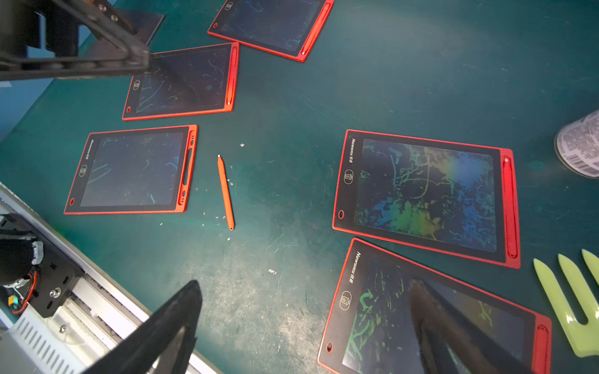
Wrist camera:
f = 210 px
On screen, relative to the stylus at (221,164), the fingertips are lower.
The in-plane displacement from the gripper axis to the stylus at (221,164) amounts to 13.2 centimetres left and 5.2 centimetres down.
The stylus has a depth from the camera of 34.7 centimetres.
